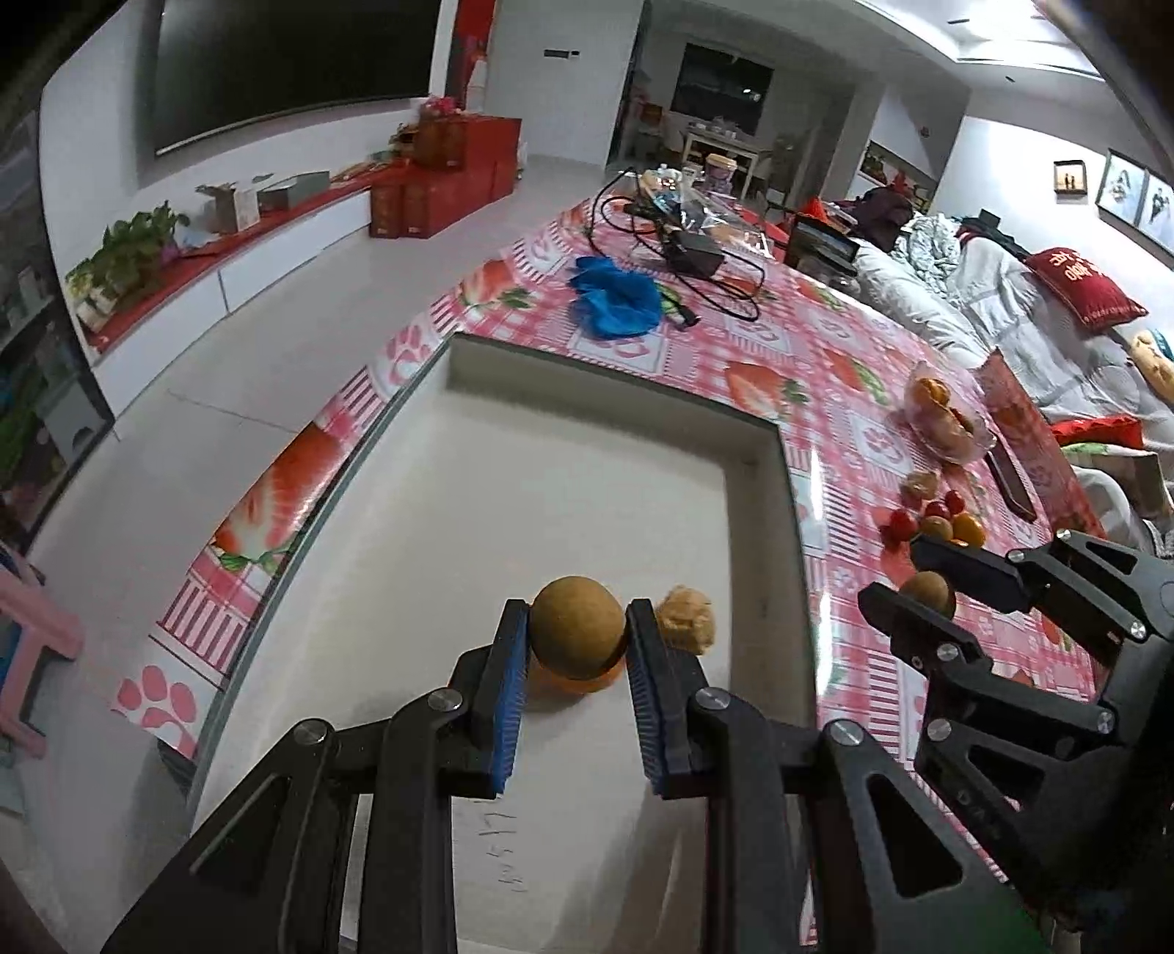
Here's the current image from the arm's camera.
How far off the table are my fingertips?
5.6 centimetres
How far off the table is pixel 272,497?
2.3 centimetres
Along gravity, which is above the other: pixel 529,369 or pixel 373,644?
Pixel 529,369
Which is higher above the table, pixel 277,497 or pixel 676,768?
Pixel 676,768
